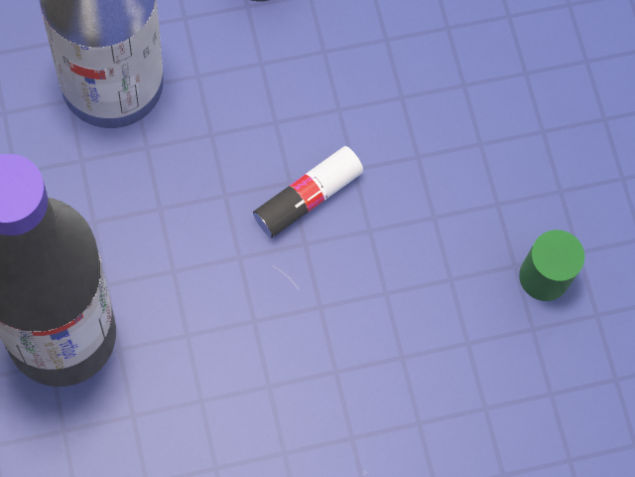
Input: Compared to the bottle at (50, 282), how much farther from the lens is the surface at (555, 287)?
Output: About 15 cm.
Input: Find the depth of the surface at (11, 341).
Output: Estimated at 80 cm.
Input: How far into the scene is the cylinder at (552, 265), counting from the camera?
Output: The cylinder at (552, 265) sits about 87 cm away.
Input: Distance of the battery at (308, 192) relative to the cylinder at (552, 265)?
Output: About 14 cm apart.
